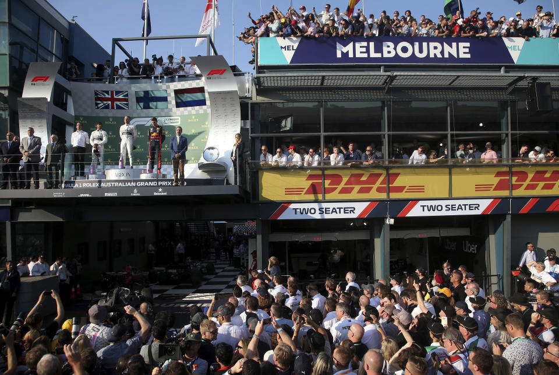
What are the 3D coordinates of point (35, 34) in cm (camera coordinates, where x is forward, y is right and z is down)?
(1470, -858, -538)

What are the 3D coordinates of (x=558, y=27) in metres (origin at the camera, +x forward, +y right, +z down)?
(13.65, 9.09, -5.22)

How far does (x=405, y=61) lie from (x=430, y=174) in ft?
12.0

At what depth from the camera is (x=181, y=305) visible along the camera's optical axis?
1270 centimetres

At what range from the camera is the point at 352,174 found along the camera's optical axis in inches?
515

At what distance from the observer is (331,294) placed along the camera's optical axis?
23.9 ft

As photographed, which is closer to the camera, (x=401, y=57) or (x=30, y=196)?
(x=30, y=196)

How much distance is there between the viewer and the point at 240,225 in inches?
845

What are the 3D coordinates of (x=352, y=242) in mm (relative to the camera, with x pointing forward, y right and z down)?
(14492, 2531, 1896)

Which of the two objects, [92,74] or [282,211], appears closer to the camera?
[282,211]

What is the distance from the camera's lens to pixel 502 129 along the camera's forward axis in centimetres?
1373

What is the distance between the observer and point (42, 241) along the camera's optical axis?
14.3 m

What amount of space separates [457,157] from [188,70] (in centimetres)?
994

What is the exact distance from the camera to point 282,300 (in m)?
6.35

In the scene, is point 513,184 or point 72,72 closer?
point 513,184

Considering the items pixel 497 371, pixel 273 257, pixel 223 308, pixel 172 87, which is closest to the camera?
pixel 497 371

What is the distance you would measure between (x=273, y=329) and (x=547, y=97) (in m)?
11.8

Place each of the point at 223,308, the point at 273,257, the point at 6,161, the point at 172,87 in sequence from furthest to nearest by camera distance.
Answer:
1. the point at 172,87
2. the point at 6,161
3. the point at 273,257
4. the point at 223,308

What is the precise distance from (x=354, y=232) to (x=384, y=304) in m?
7.79

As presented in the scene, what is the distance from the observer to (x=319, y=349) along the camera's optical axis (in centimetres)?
443

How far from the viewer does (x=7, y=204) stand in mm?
12914

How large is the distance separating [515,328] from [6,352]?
581 cm

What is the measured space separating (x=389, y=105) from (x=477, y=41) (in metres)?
3.41
